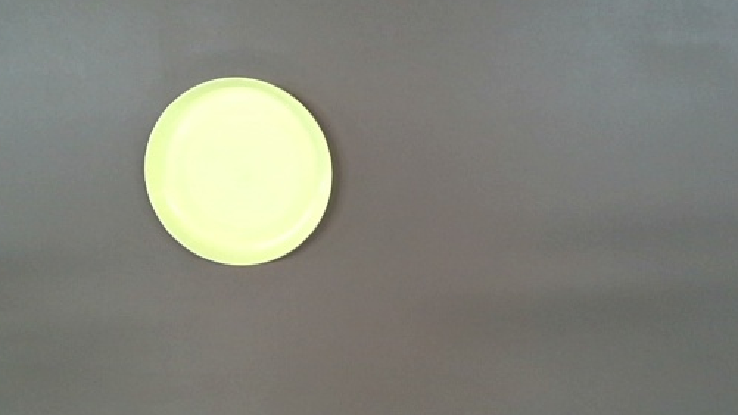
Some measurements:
> Would the yellow plate go between two walls 32 centimeters apart?
yes
